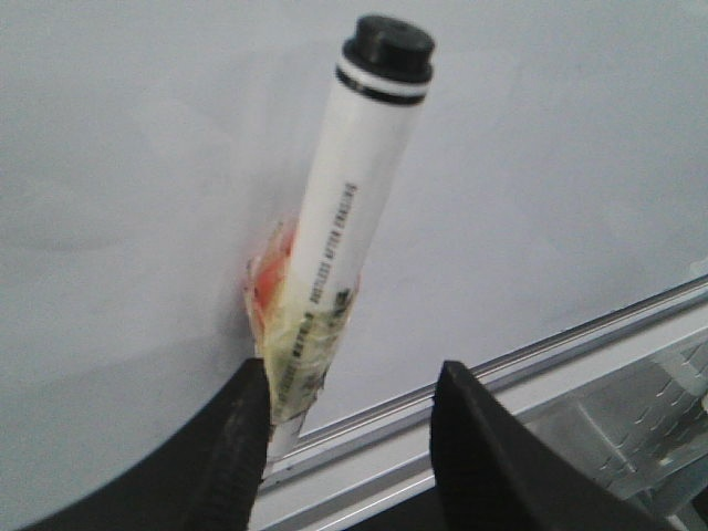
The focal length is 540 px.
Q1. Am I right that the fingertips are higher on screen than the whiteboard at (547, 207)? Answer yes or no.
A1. No.

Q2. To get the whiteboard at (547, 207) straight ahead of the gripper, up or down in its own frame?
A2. In the end effector's frame, pointing straight at the whiteboard at (547, 207) requires the gripper to move up.

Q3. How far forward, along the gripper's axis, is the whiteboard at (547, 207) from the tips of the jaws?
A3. Ignoring sideways offset, the whiteboard at (547, 207) is ahead of the fingertips along the gripper's axis by 2.7 inches.

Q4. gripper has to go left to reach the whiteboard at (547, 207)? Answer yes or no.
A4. no

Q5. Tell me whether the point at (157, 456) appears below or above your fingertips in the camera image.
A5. In the camera image, the point at (157, 456) is below the fingertips.

